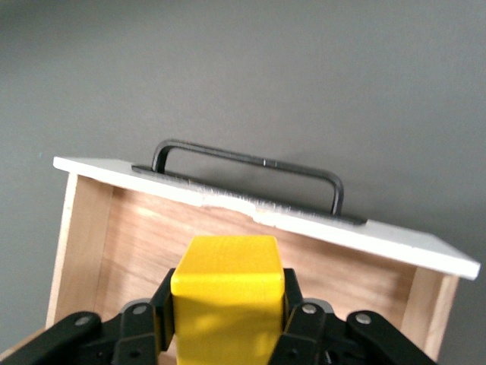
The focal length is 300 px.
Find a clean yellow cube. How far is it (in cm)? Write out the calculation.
Pixel: (226, 283)
Opposite edges: (173, 300), (282, 300)
Size in the image = 282 − 173 = 109 px
True size ≈ 4.8 cm
Distance = focal length × true size ÷ size in the image = 300 × 4.8 ÷ 109 = 13.2 cm
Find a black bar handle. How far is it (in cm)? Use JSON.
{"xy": [164, 147], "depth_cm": 25.2}
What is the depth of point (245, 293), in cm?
12.9
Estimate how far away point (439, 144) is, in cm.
32.9
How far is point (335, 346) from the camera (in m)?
0.102
